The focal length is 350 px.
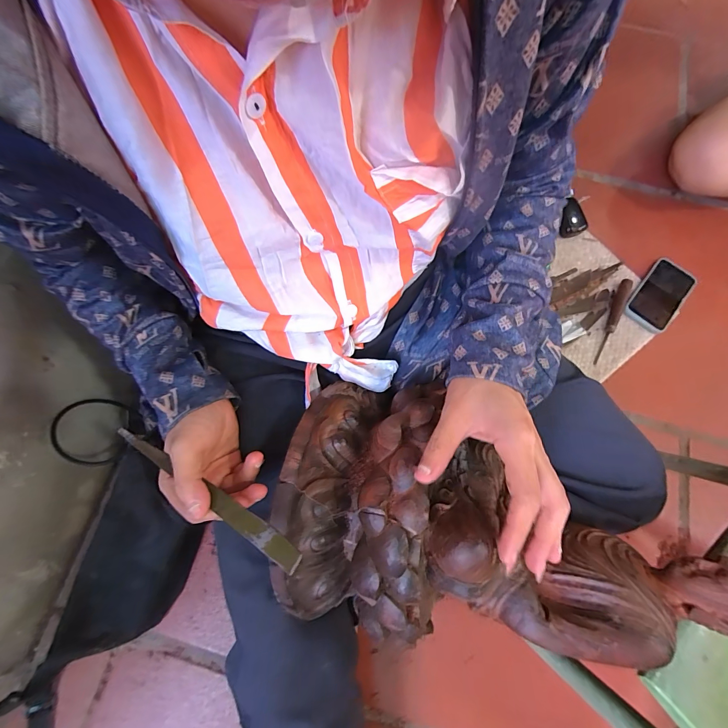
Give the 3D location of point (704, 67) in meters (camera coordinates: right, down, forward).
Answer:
(0.811, -0.707, 0.826)

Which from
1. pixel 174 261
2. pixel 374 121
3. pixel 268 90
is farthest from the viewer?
pixel 174 261

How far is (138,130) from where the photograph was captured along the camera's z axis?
0.166 metres

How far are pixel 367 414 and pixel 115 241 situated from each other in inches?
9.85

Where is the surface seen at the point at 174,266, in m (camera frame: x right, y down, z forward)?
(-0.129, -0.067, 0.236)

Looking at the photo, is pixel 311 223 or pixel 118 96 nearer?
pixel 118 96

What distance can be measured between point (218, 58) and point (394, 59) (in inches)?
3.39

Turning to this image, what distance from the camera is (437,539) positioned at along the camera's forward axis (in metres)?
0.261

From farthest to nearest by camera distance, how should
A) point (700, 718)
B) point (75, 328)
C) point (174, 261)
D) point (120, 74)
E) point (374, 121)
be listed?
point (75, 328), point (700, 718), point (174, 261), point (374, 121), point (120, 74)

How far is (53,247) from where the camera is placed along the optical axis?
264mm

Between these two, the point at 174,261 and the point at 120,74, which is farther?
the point at 174,261

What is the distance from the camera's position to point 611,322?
632 millimetres

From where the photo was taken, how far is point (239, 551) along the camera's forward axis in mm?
332

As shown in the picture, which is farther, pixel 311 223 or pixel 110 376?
pixel 110 376

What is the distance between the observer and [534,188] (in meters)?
0.314

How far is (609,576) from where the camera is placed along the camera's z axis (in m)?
0.274

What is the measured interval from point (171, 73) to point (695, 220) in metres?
0.952

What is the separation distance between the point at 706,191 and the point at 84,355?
1.063 meters

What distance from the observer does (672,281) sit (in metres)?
0.654

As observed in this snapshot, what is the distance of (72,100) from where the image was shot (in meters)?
0.159

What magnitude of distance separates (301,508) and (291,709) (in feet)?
0.644

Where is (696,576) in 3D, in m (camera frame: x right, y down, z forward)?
(0.256, 0.164, 0.267)

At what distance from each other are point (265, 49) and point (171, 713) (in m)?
0.717
